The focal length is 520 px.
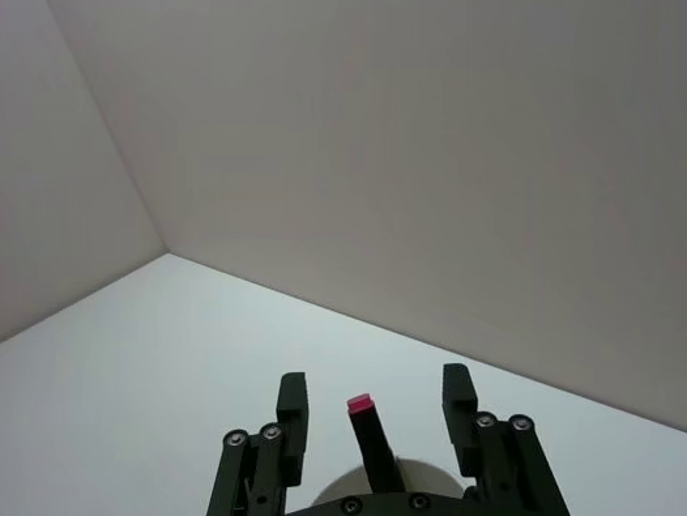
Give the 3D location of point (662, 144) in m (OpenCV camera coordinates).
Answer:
(0.174, -0.062, 0.270)

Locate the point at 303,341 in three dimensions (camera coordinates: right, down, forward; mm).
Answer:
(-44, 93, 580)

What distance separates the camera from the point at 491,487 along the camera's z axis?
0.464 feet

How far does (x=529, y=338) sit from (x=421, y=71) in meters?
0.231

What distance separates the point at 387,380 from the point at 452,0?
12.97 inches

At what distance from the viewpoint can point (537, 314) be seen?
1.318ft

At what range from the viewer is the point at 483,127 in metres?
0.347

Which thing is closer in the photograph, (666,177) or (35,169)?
(666,177)

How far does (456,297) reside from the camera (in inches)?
18.11

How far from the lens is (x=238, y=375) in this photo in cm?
55.6

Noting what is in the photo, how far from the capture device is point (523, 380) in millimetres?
442

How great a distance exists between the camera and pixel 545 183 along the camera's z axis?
1.101ft

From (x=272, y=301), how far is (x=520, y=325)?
0.343 m

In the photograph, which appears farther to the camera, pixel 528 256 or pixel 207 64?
pixel 207 64

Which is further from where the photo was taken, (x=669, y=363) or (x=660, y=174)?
(x=669, y=363)

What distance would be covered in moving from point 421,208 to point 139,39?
0.421 metres

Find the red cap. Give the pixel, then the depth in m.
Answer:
(359,404), 0.255 m

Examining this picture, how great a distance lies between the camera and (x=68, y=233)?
0.797 meters
